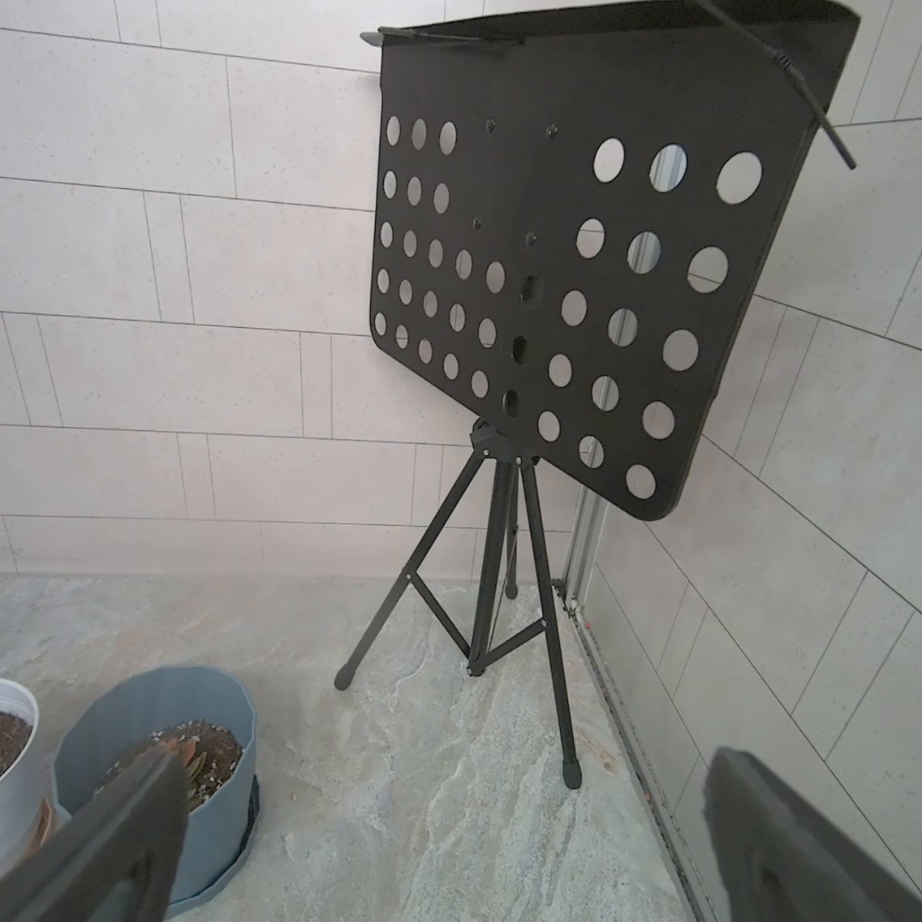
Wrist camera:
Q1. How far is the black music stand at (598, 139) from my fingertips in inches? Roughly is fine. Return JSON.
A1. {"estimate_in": 14}

